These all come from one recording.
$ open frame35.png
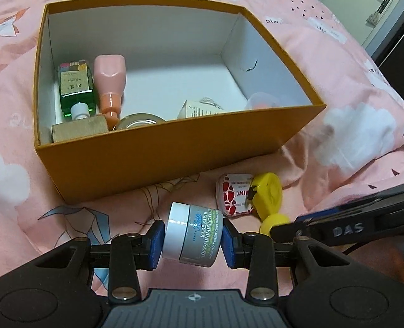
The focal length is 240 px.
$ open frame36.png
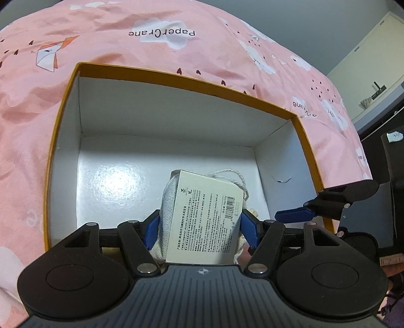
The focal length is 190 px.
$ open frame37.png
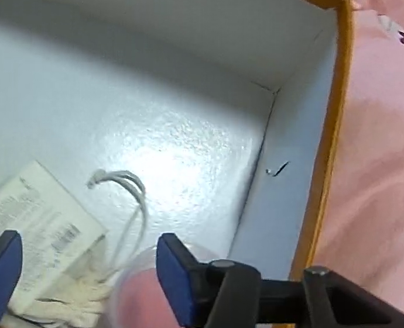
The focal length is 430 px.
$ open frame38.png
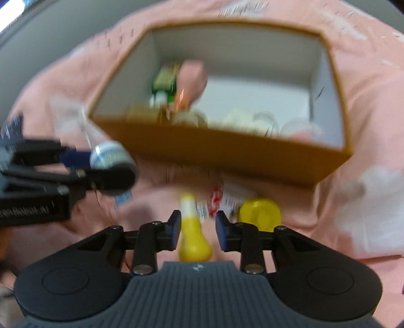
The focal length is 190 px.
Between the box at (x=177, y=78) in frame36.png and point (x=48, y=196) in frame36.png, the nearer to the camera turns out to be point (x=48, y=196) in frame36.png.
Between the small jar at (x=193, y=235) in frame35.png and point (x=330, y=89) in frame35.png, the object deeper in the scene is point (x=330, y=89) in frame35.png.
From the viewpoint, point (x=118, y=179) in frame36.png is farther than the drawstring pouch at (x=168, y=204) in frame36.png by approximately 3.5 inches.
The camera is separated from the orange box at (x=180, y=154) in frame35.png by 8.4 inches.
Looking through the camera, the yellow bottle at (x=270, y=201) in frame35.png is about 10.5 inches away.
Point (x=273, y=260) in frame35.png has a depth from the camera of 3.2 inches.
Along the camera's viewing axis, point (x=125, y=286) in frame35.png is 2.5 inches out.
